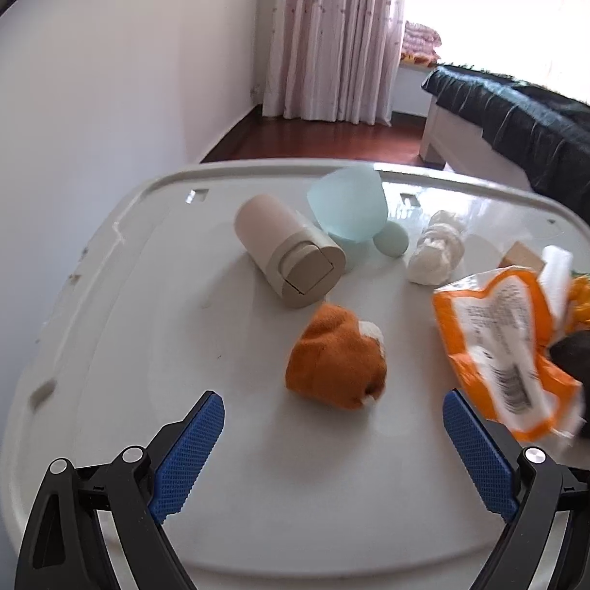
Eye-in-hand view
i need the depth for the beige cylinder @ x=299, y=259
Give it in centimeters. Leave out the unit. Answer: 16.5
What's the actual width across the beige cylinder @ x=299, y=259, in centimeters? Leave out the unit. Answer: 4.3
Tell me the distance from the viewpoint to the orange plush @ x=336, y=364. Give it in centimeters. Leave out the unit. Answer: 13.4
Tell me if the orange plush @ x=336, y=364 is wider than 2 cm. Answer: Yep.
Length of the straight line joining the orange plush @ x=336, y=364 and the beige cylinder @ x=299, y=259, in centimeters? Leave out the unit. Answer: 6.6
